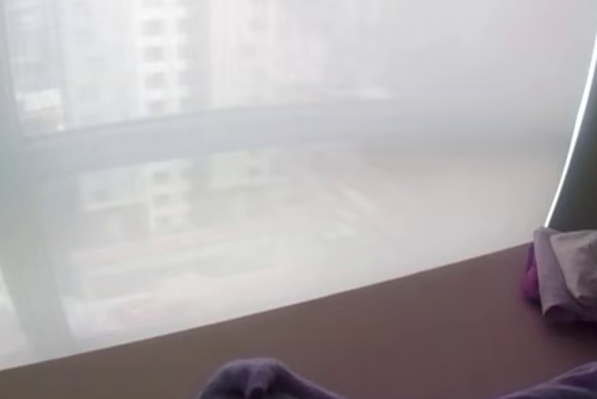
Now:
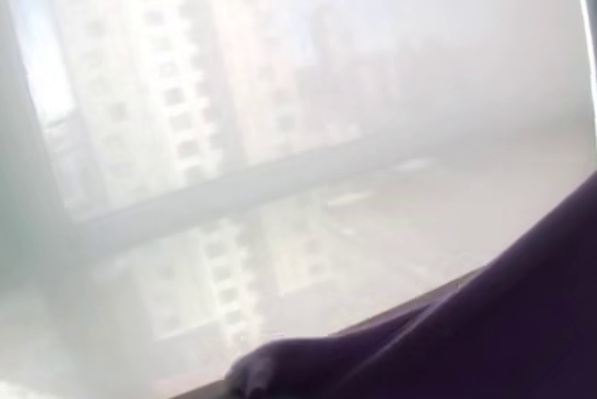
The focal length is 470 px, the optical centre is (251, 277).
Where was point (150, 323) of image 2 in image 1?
[87, 248]
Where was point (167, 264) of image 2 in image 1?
[115, 195]
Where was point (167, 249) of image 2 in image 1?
[117, 181]
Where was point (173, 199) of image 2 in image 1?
[133, 132]
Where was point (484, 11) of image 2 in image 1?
[501, 12]
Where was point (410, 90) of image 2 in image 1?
[400, 71]
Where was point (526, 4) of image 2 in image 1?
[546, 17]
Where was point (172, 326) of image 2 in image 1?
[108, 254]
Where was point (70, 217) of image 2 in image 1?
[24, 135]
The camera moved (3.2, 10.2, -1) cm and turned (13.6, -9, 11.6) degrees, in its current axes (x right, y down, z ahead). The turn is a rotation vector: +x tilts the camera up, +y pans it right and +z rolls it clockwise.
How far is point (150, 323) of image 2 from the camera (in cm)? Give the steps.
In image 1: (87, 248)
Lens distortion: too large to triangulate
Depth ≈ 80.5 cm
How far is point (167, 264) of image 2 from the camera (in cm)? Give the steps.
In image 1: (115, 195)
Lens distortion: too large to triangulate
Depth ≈ 78.1 cm
